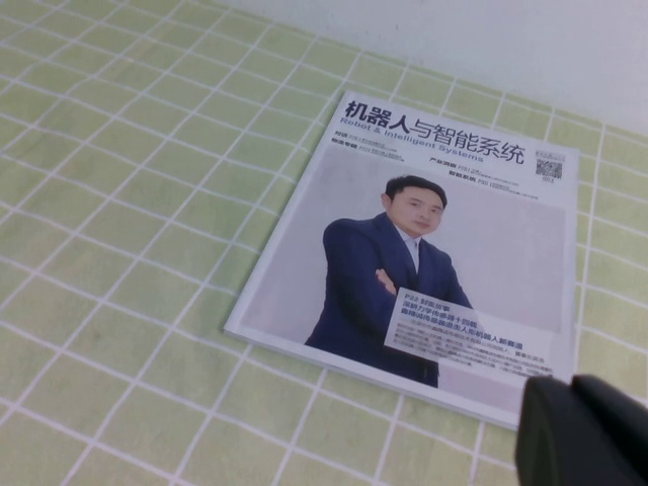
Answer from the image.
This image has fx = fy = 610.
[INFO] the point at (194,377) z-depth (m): 0.356
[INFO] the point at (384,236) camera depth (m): 0.443
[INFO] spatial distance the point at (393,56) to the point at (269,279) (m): 0.300
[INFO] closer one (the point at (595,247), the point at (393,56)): point at (595,247)
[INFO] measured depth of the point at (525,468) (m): 0.114
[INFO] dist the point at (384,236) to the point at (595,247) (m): 0.162
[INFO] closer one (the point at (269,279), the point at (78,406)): point at (78,406)
